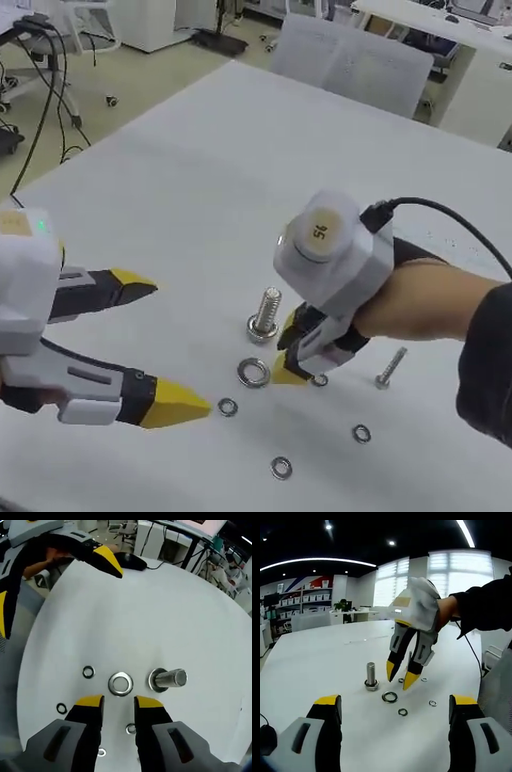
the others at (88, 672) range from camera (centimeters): 15
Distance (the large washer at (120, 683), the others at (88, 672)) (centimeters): 5
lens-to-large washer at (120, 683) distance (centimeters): 15
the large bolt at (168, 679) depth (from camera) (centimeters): 11
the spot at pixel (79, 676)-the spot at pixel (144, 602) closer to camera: spot at pixel (79, 676)
